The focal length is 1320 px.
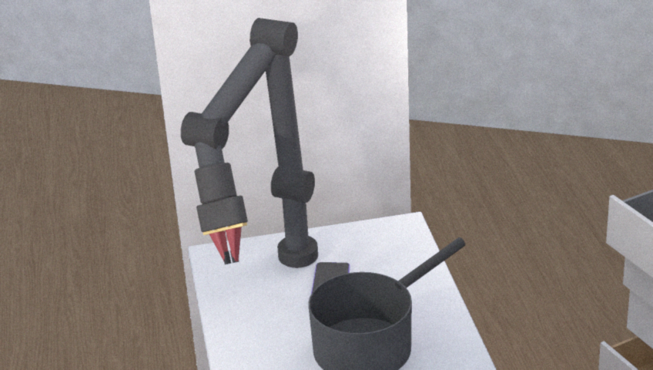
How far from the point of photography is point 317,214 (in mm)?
3130

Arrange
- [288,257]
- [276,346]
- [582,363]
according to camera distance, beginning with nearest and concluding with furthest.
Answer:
[276,346]
[288,257]
[582,363]

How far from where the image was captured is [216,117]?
255.4cm

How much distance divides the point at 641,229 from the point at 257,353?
112.0 cm

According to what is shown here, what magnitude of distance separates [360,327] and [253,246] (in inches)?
15.38

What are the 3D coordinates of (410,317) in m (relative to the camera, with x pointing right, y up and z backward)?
(0.162, -0.253, -2.525)

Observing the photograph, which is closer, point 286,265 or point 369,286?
point 369,286

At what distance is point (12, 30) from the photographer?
563.9 cm

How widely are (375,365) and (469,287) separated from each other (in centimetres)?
184.6

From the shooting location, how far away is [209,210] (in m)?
2.56

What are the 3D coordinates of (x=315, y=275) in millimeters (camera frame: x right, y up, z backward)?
(-24, -193, -2801)

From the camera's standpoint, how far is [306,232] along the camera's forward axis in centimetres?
282.5

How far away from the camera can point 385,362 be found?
2.50 metres

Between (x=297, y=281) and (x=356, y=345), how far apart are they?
366mm

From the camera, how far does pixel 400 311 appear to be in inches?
102.90

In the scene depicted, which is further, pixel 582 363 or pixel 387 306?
pixel 582 363

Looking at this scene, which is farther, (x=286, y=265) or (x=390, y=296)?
(x=286, y=265)

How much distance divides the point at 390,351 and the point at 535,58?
2.71 m

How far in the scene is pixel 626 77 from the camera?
492.7 centimetres

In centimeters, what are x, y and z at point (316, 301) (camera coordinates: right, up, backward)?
(-1.9, -22.8, -259.0)

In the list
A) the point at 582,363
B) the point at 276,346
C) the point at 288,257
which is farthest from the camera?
the point at 582,363

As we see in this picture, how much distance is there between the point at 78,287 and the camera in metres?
4.42

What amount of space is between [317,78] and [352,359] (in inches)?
28.86
